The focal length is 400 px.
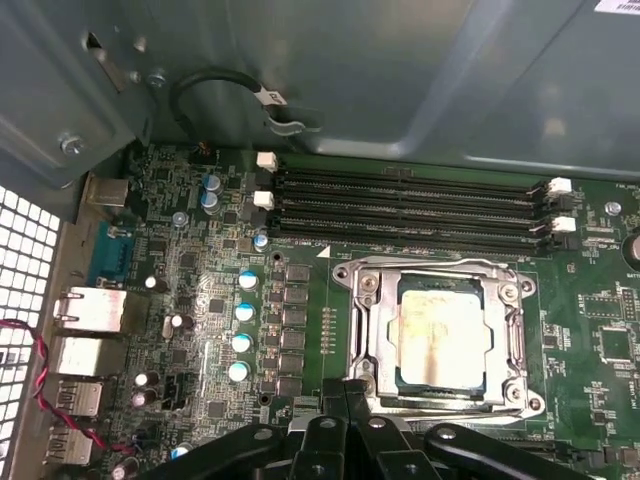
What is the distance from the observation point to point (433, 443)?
0.102m

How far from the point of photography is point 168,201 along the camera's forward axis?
0.654 ft

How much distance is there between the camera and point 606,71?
141mm

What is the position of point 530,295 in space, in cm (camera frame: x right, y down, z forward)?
(10.7, 2.6, 19.9)

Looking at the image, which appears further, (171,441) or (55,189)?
(171,441)

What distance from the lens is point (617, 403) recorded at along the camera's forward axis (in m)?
0.189

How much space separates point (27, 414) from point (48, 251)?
2.33 inches

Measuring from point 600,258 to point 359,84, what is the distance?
6.16 inches

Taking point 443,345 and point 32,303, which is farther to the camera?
point 443,345

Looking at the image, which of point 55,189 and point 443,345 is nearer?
point 55,189

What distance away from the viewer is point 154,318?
18.5 cm

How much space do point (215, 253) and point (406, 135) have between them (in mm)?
111

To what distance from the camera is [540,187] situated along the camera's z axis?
0.661ft

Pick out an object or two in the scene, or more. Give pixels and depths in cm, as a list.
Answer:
- cpu cover [374, 323]: 18.5 cm
- green motherboard [200, 260]: 19.3 cm

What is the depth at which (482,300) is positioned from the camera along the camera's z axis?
190mm

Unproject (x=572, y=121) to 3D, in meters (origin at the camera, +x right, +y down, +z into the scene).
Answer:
(0.111, -0.054, 0.172)

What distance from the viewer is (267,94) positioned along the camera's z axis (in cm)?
16.8
